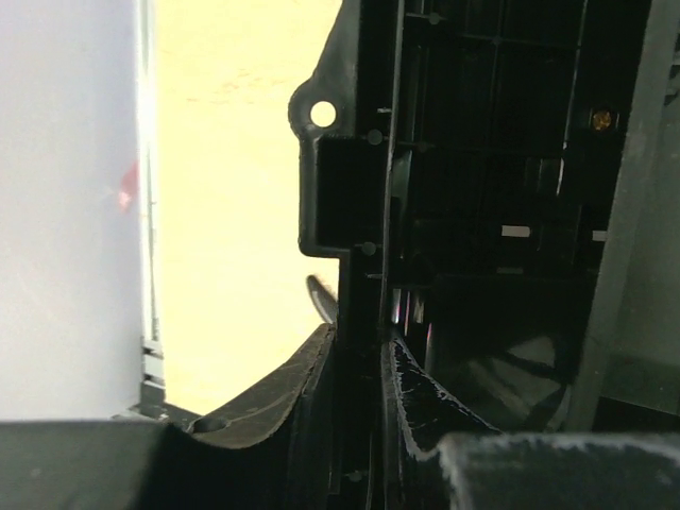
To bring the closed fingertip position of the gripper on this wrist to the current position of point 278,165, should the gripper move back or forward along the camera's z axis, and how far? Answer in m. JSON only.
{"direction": "forward", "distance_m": 0.205}

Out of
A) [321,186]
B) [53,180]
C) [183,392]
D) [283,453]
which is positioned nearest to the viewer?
[283,453]

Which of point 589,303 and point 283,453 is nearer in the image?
point 283,453

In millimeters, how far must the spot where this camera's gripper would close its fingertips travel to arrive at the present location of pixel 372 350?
9

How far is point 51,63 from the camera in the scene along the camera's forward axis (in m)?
0.381

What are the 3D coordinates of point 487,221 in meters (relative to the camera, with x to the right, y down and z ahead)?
(0.049, -0.011, 0.149)

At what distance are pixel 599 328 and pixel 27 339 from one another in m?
0.437

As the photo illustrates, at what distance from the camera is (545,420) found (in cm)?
14.9

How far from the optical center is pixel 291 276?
36.7cm

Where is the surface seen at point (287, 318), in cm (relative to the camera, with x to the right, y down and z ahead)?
(-4.2, 5.1, 37.6)

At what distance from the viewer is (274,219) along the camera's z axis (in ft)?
1.195

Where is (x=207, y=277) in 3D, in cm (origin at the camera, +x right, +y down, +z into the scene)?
(-11.3, 2.0, 40.7)

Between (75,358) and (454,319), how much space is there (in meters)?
0.415

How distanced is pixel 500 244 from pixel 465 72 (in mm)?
57

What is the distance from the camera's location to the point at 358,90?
13.1 centimetres

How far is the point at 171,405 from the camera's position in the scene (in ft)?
1.535

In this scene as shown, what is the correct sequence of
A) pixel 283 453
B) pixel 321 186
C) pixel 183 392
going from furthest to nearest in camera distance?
pixel 183 392
pixel 321 186
pixel 283 453

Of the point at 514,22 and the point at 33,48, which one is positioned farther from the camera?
the point at 33,48

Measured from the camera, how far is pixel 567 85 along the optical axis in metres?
0.142

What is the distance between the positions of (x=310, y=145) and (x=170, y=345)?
0.364 m

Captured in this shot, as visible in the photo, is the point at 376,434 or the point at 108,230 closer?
the point at 376,434

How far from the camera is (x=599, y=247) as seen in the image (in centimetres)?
14.7

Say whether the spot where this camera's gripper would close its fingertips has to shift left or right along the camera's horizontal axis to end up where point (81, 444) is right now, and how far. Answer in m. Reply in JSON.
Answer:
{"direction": "left", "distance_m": 0.025}

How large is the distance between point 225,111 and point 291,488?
0.345m

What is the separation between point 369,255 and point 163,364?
0.399 meters

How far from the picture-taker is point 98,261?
17.63 inches

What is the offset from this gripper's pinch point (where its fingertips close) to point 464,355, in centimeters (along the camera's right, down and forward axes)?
(3.6, 0.9, 0.5)
